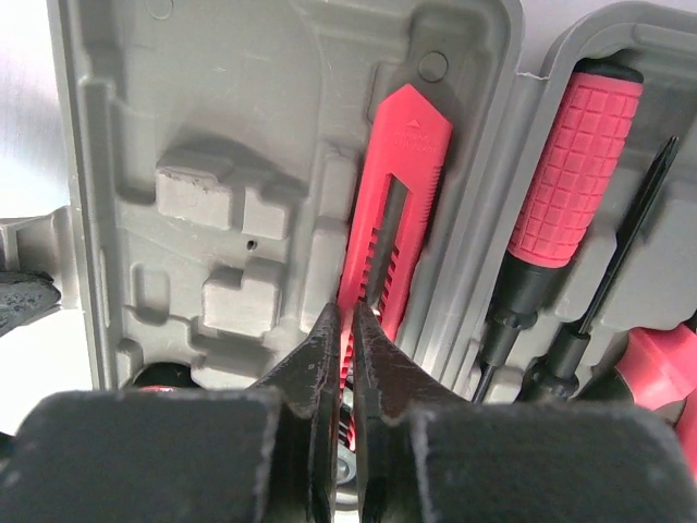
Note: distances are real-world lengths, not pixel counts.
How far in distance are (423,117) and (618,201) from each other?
0.064 m

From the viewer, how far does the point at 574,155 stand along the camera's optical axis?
0.111 meters

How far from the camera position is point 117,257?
0.501 ft

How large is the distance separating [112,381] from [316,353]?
4.68 inches

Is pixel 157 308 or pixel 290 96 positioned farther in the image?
pixel 157 308

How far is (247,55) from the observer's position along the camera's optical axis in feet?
0.415

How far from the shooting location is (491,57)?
10.6 centimetres

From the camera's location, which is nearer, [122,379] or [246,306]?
[246,306]

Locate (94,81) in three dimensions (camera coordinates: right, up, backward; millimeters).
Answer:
(-75, 53, -123)

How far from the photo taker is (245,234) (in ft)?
0.474

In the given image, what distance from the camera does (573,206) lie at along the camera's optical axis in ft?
0.379

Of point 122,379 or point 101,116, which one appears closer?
point 101,116

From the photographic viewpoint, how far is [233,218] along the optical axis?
0.439ft

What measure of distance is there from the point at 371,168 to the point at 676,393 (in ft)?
0.407

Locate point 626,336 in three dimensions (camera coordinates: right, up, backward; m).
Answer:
(0.094, -0.026, -0.144)

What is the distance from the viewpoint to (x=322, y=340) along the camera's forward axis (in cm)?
10.5

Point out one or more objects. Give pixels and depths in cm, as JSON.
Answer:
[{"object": "red-handled screwdriver", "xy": [573, 165], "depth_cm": 11.1}]

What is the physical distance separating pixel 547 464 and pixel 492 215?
0.325ft
